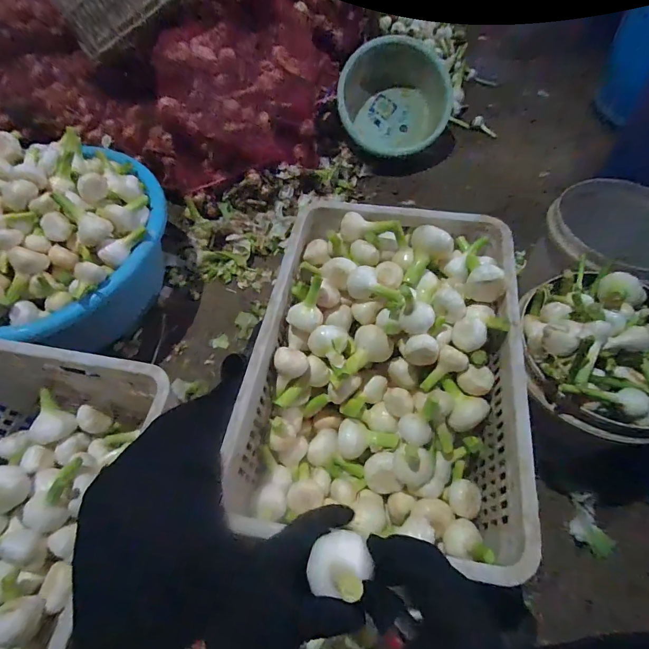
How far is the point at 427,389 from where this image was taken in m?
0.566

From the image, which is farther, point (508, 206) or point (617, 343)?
point (508, 206)

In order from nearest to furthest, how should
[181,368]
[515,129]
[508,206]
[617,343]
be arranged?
[617,343] → [181,368] → [508,206] → [515,129]

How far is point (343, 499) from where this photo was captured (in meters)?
0.554

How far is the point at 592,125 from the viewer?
1.086m

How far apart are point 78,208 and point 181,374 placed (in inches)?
14.78

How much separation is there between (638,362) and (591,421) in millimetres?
103

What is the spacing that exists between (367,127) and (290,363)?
0.978 metres

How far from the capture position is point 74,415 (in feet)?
2.086

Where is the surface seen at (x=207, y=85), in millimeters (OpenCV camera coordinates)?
(-295, -601, 963)

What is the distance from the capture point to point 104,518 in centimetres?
35.9

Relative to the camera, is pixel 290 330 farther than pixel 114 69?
No

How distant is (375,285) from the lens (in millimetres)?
566

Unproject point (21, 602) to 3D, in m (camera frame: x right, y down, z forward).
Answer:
(-0.389, 0.357, 0.491)

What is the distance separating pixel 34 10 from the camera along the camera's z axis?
3.769 ft

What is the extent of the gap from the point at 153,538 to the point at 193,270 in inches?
27.07

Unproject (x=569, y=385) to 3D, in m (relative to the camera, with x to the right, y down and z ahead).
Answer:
(0.309, 0.077, 0.482)

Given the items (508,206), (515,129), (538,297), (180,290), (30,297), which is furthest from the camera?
(515,129)

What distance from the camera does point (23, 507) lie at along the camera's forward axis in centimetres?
54.1

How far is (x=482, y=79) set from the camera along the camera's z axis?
156.0cm

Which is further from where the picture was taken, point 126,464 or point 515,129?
point 515,129

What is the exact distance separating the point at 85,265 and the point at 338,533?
0.615 metres

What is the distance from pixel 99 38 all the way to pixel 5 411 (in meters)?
0.923
